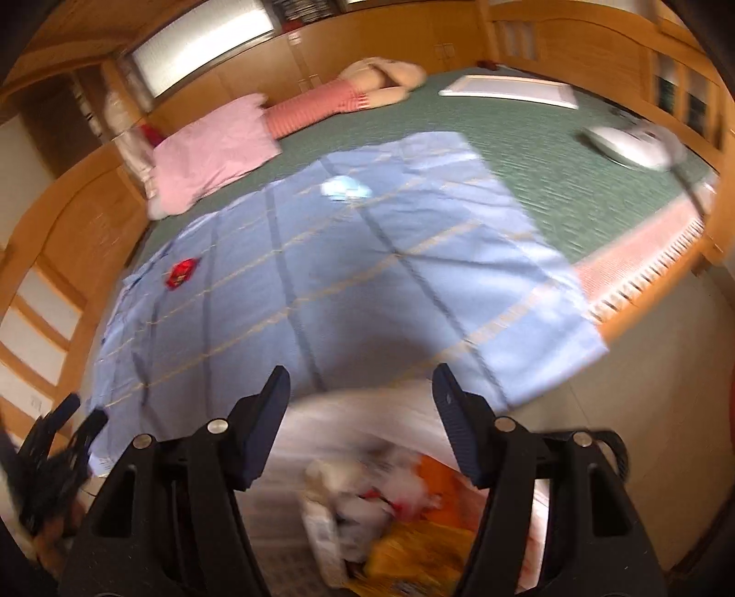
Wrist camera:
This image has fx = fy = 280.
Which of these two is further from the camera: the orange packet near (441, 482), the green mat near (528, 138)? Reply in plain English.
The green mat, it's more distant.

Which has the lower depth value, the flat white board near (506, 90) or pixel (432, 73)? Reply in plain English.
The flat white board near (506, 90) is the nearer one.

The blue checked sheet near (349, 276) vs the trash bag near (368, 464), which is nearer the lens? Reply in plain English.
Pretty sure it's the trash bag.

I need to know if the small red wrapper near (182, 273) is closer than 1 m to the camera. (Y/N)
Y

